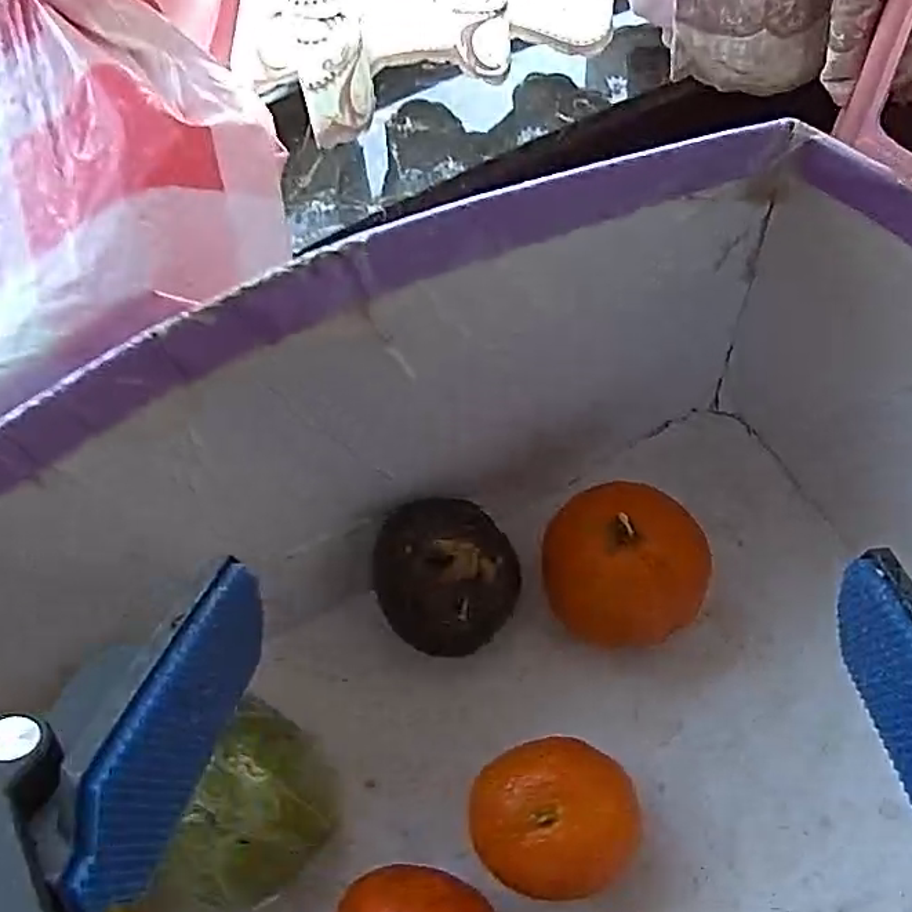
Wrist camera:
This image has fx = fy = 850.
The purple-rimmed cardboard box located at (741, 322) would fall on which page of a book spread, right or left, if the image is printed mirrored? -> left
In which direction, right or left, would the purple-rimmed cardboard box located at (741, 322) travel across the frame if it were taken away from the middle? -> right
